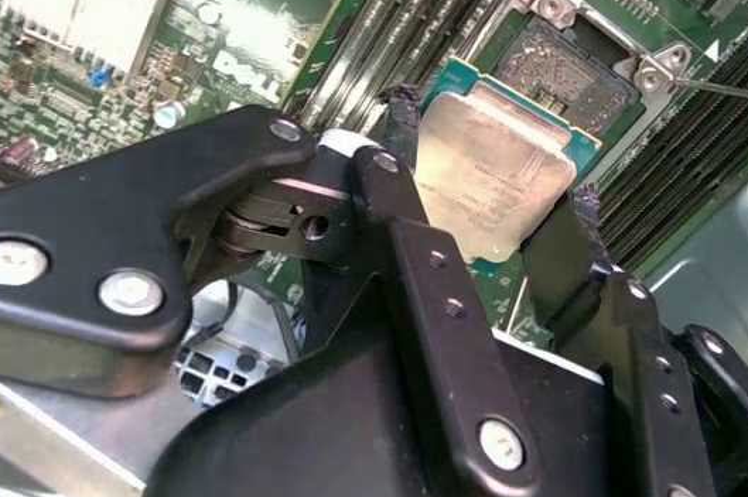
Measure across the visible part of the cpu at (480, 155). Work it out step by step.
Physical size ~ 4.4 cm
Edge pixels: (420, 104), (547, 212)
Size in the image = sqrt((547 - 420)**2 + (212 - 104)**2) = 167 px
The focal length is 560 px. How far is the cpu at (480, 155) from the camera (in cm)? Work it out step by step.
Depth = focal length * physical size / size in the image = 560 * 4.4 / 167 = 14.8 cm
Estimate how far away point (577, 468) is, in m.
0.07
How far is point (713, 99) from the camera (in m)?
0.21
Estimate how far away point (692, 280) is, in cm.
23.4
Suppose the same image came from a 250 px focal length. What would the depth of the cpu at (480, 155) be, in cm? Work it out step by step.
Depth = focal length * physical size / size in the image = 250 * 4.4 / 167 = 6.6 cm
